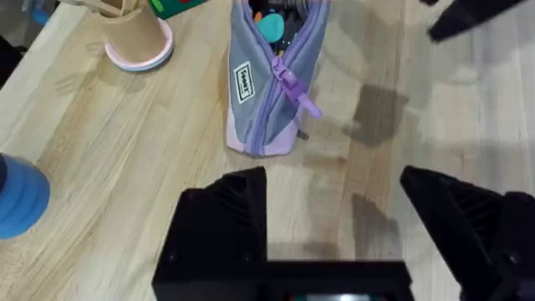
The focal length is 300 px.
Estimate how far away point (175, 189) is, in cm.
31.1
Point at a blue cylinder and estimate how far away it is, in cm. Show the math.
Location: (18, 198)
Endpoints: (25, 161), (25, 232)
Size in the image = 232 − 161 = 71 px
Real size ≈ 6.7 cm
Depth = focal length × real size ÷ size in the image = 300 × 6.7 ÷ 71 = 28.3 cm
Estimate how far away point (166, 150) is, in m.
0.33
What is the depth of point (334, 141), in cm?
33.3
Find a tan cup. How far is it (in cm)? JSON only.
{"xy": [135, 29], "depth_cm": 31.7}
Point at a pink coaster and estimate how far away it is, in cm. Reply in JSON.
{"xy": [169, 37], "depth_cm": 36.8}
